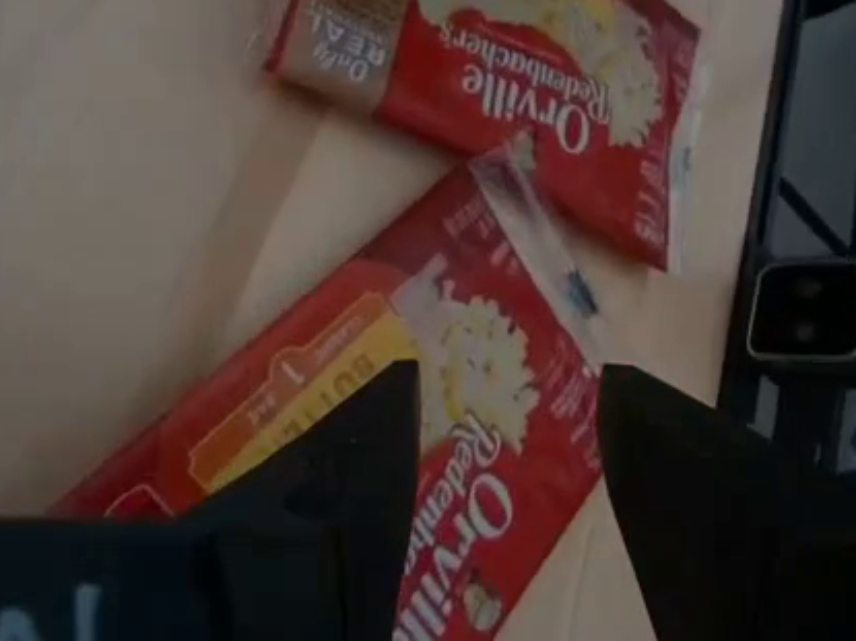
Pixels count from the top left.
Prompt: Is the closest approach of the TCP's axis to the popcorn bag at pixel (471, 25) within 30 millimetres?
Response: no

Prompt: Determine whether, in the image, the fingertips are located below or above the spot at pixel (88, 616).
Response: above

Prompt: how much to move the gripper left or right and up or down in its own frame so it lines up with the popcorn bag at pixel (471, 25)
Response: left: 0.5 centimetres / up: 5.8 centimetres

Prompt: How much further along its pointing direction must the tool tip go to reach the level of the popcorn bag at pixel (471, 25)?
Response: 11.9 centimetres

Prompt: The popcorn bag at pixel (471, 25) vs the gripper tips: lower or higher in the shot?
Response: higher

